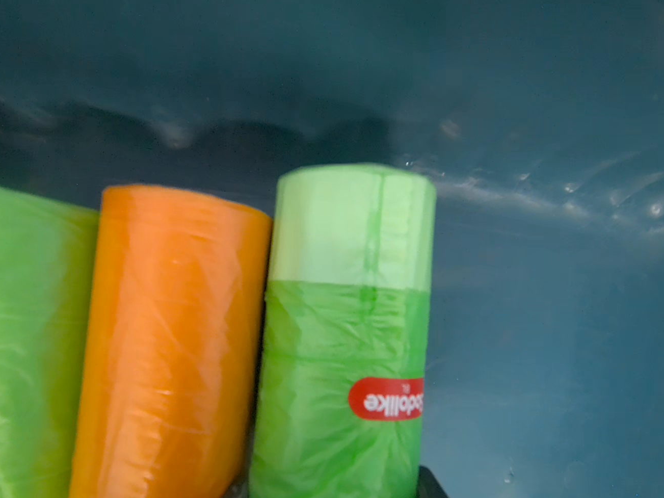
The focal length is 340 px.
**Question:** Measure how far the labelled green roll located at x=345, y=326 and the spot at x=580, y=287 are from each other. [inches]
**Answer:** Best guess: 4.6 inches.

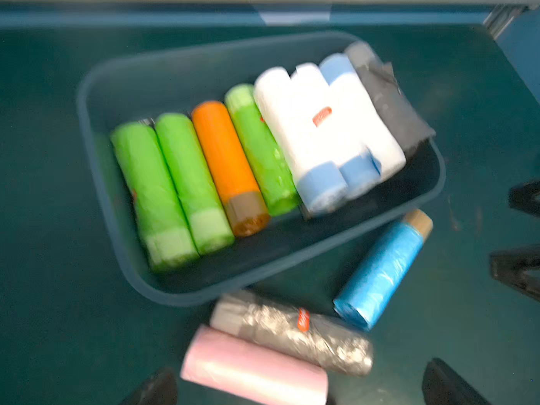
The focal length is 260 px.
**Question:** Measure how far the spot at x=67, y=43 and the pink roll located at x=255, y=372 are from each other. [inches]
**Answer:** Best guess: 17.5 inches.

